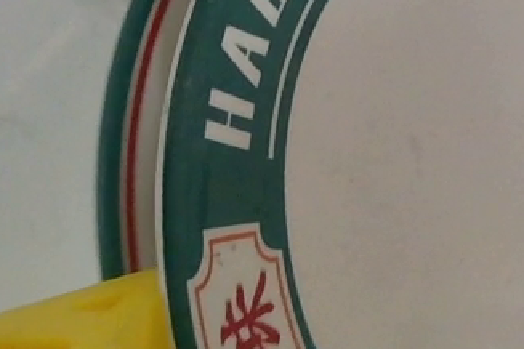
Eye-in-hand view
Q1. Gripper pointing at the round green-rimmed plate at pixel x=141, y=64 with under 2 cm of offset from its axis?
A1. No

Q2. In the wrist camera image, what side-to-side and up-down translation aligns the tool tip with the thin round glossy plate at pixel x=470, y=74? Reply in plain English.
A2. It needs 2.7 cm to the right and 0.2 cm up.

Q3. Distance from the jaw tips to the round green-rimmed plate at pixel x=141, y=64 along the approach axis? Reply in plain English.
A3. It's 2.6 cm.

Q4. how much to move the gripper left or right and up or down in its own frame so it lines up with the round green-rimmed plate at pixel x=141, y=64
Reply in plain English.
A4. Aligning the claw with the round green-rimmed plate at pixel x=141, y=64 in the gripper's frame takes 3.7 cm to the left and 2.8 cm up.

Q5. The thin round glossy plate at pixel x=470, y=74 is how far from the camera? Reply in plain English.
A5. Roughly 15.9 cm.

